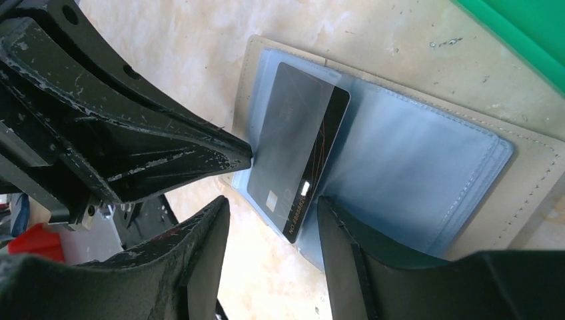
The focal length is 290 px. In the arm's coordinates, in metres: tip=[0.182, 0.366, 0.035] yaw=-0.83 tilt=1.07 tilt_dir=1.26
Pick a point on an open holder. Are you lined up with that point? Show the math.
Open holder: pixel (433, 167)
Where the gripper would land if lowered straight down: (290, 199)
Gap right in the image ≈ 0.071 m
Gap up in the image ≈ 0.018 m
Image right, in the arm's axes = (cos(yaw), sin(yaw)) = (cos(-0.83), sin(-0.83)) = (0.675, -0.738)
Image up, in the arm's axes = (-sin(yaw), cos(yaw)) = (0.738, 0.675)
Move = gap right * image right + gap up * image up = 0.071 * (0.675, -0.738) + 0.018 * (0.738, 0.675) = (0.061, -0.040) m
Goal = tip + move = (0.182, 0.366) + (0.061, -0.040) = (0.243, 0.326) m
Distance to move = sqrt(0.061^2 + (-0.040)^2) = 0.073 m
Lined up (within 0.02 m)? 0.073 >= 0.02, so no
